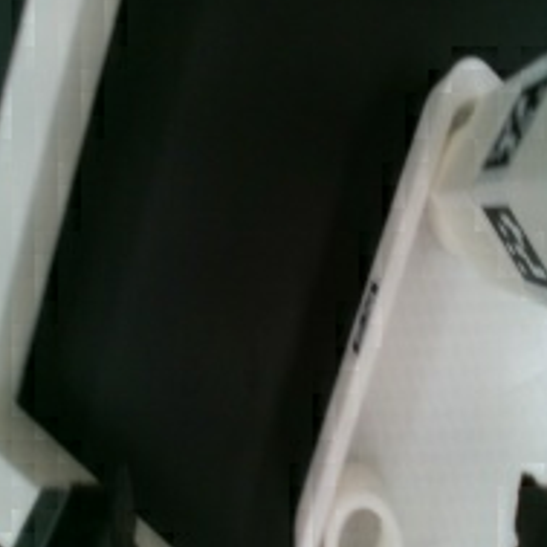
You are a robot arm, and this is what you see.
The marked leg at (531, 172) is at a depth of 0.110 m.
The spot at pixel (175, 444) is at a depth of 0.230 m.
The spot at pixel (65, 285) is at a depth of 0.229 m.
The spot at pixel (253, 429) is at a depth of 0.228 m.
The spot at pixel (461, 531) is at a depth of 0.221 m.
The spot at pixel (507, 308) is at a depth of 0.216 m.
The distance separating the spot at pixel (175, 444) and the marked leg at (531, 172) is roughly 0.176 m.
Looking through the camera, the spot at pixel (493, 363) is about 0.217 m away.
